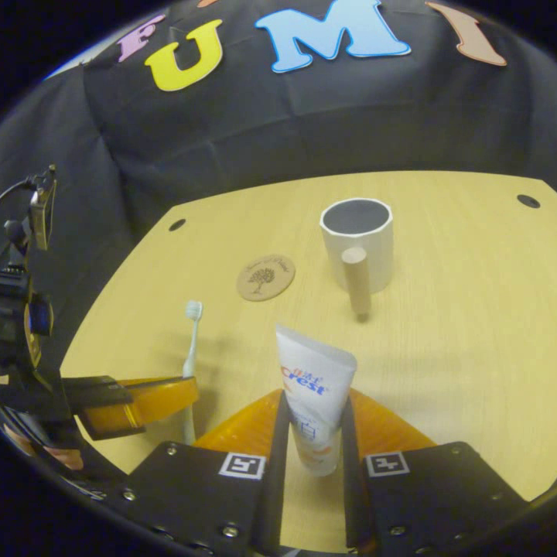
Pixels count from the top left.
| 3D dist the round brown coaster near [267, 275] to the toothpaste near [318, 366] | 26.4 cm |
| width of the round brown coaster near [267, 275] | 9.1 cm |
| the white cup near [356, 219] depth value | 28.6 cm |
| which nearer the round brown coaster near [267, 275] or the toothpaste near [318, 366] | the toothpaste |
